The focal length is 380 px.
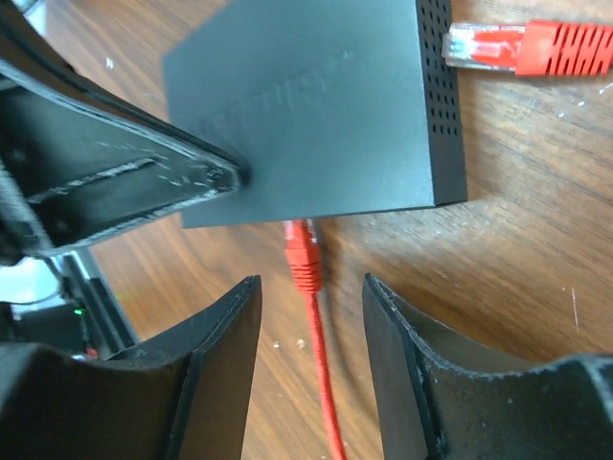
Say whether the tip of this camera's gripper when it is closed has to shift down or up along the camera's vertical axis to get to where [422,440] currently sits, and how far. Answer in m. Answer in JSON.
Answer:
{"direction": "down", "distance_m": 0.020}

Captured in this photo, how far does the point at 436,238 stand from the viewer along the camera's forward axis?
0.457ft

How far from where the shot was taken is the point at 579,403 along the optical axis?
0.108 feet

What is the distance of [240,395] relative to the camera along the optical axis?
0.357 ft

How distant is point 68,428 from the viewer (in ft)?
0.128

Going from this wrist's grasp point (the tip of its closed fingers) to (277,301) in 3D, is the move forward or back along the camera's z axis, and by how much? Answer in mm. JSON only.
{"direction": "forward", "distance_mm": 59}

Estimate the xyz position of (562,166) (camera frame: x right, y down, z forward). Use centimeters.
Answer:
(7.3, -2.0, 10.9)

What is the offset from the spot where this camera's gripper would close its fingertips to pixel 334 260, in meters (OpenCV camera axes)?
(0.011, -0.007, 0.026)

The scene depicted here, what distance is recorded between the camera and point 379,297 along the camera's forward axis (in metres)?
0.114

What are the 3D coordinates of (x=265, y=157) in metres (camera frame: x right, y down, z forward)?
(-0.021, -0.033, 0.161)

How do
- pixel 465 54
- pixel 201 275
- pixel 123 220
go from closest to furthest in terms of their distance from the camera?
1. pixel 465 54
2. pixel 123 220
3. pixel 201 275

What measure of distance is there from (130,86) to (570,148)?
0.314 meters

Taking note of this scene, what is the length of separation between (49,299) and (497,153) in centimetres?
50.2

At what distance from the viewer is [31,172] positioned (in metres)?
0.142

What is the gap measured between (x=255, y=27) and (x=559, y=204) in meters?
0.132

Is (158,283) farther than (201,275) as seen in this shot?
Yes

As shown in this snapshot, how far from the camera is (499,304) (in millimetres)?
126

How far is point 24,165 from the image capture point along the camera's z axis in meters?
0.140

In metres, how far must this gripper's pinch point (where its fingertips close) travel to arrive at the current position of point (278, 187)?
0.041

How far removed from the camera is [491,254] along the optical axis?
0.126m

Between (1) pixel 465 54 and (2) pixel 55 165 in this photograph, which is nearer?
(1) pixel 465 54

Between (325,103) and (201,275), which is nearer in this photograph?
(325,103)

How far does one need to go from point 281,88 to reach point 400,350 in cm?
11.1

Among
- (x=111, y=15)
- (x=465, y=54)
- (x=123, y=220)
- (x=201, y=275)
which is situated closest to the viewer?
(x=465, y=54)

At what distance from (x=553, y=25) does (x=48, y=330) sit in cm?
48.7

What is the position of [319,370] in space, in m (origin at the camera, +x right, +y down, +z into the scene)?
(0.002, 0.062, 0.173)

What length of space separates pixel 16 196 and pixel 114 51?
241 mm
